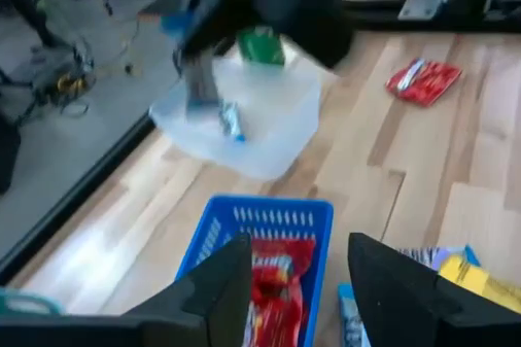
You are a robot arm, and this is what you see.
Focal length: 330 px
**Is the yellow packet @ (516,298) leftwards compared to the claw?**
No

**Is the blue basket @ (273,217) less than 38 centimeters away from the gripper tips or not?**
Yes

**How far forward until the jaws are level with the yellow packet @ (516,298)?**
91 millimeters

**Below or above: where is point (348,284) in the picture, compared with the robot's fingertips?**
Below

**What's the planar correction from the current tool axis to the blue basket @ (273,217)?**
Left 8 millimeters; down 70 millimeters

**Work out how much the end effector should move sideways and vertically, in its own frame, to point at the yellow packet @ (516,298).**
Right 158 millimeters; down 92 millimeters

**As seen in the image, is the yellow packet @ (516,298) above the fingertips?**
No

